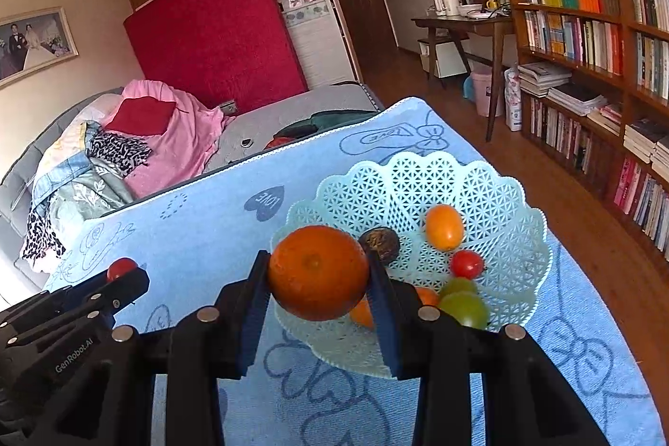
With left and right reversed by mistake, which of the orange @ x=317, y=268 or the tomato @ x=466, y=264 would be picked as 'the one on the right'?
(A) the orange
(B) the tomato
(A) the orange
Should the photographer's focus distance for the orange @ x=317, y=268 be set farther or nearer compared with that for the tomato @ x=466, y=264?
(A) nearer
(B) farther
(A) nearer
Suppose a cable pulls the larger green fruit @ x=466, y=306 and the orange @ x=317, y=268 toward the lens at the same speed. Does the larger green fruit @ x=466, y=306 arrive first?
(A) no
(B) yes
(A) no
For the larger green fruit @ x=466, y=306 to have a larger x coordinate than the orange @ x=317, y=268, which way must the x-axis increase across the image: left or right?
(A) right
(B) left
(A) right
Would a person facing the camera need to reach to their left to get the larger green fruit @ x=466, y=306?
(A) no
(B) yes
(B) yes
